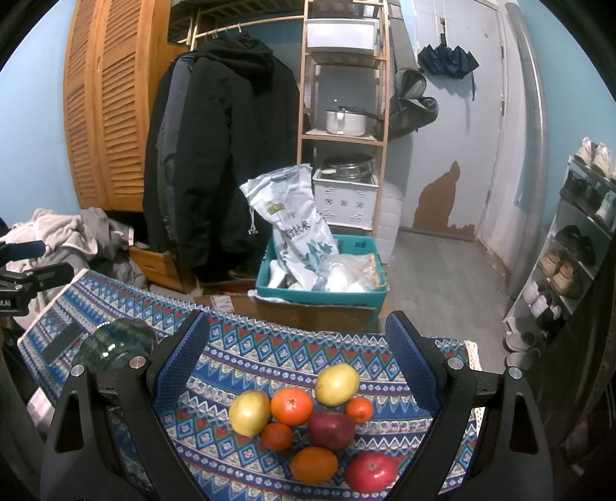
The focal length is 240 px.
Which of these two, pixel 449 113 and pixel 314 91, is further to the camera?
pixel 449 113

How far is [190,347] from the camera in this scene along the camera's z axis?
0.086 meters

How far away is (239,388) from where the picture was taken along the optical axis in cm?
35.8

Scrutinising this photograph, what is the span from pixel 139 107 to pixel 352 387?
3.306 ft

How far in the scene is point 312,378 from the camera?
391 millimetres

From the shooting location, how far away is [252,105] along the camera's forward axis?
61.7 cm

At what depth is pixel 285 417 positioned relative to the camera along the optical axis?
29.3 cm

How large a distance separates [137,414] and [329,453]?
1.042ft

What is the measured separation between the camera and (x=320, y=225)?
0.754m

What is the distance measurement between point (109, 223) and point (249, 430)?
1075mm

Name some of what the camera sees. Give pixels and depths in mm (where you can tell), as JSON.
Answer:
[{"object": "bright red apple", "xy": [371, 471]}, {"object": "bowl", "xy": [115, 342], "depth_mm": 377}, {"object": "dark red apple", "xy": [331, 429], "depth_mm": 262}, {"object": "shoe rack", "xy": [572, 239]}]

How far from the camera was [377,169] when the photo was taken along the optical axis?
865mm

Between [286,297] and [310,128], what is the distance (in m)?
0.720

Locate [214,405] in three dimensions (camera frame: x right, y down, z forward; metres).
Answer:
(-0.157, 0.264, 0.321)

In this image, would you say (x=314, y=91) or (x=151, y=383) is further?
(x=314, y=91)

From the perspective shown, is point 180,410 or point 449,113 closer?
point 180,410

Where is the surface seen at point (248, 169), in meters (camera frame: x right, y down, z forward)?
(-0.171, -0.234, 0.646)

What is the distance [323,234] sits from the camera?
0.755 meters
